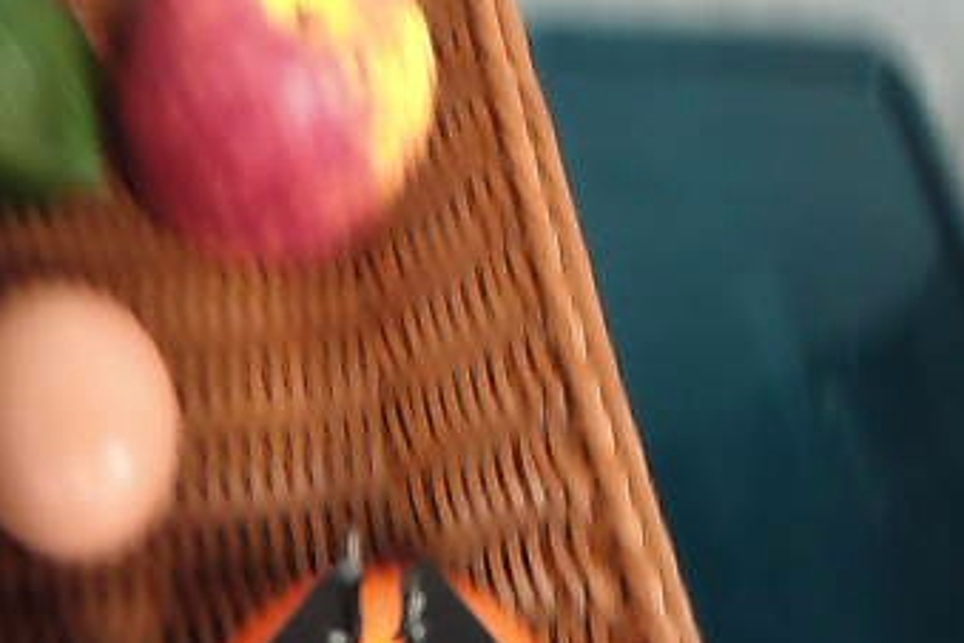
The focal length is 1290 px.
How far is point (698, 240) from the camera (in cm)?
39.4
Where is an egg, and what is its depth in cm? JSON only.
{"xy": [63, 394], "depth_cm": 25.5}
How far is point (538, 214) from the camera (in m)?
0.30
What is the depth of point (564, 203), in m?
0.30
